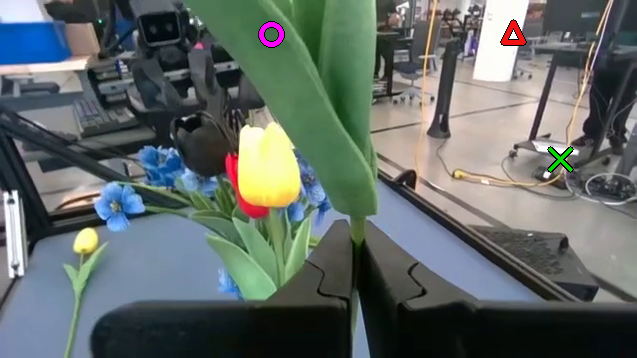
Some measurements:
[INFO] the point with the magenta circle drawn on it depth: 2.6 inches
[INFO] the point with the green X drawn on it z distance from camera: 113.1 inches
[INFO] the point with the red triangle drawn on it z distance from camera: 193.4 inches
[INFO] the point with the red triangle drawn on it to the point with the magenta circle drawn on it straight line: 240.0 inches
